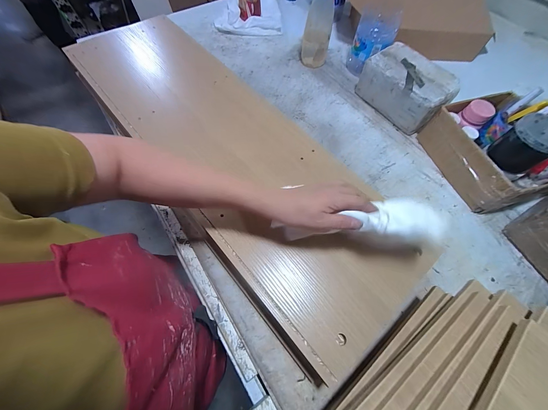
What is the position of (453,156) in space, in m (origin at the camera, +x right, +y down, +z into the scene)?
(0.399, -0.108, 0.511)

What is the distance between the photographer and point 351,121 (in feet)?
2.00

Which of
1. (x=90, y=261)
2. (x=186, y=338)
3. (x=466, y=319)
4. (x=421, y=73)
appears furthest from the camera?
(x=421, y=73)

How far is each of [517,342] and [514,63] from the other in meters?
1.08

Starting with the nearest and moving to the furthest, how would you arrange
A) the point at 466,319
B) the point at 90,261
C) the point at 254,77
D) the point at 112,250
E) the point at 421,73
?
1. the point at 90,261
2. the point at 112,250
3. the point at 466,319
4. the point at 421,73
5. the point at 254,77

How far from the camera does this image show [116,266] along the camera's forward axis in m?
0.21

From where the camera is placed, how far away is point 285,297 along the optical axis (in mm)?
343

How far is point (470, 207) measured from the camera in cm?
50.5

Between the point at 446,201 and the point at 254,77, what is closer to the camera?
the point at 446,201

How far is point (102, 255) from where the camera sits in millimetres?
203

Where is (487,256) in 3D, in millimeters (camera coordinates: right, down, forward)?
(431, 104, 464)

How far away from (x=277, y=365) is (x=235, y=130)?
17.59 inches

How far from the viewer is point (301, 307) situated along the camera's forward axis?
0.34 meters

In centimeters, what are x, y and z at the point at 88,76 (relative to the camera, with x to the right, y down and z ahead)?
(-43.5, -30.1, 53.9)

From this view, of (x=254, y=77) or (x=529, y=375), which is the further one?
(x=254, y=77)

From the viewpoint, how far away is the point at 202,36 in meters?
0.76

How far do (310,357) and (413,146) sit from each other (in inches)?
21.26

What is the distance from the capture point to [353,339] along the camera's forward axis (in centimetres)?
31.8

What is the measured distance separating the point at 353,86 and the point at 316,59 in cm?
13.8

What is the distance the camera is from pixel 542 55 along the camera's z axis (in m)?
0.80

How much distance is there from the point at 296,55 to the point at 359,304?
0.74 m

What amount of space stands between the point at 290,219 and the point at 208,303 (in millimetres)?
239

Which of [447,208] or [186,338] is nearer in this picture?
[186,338]
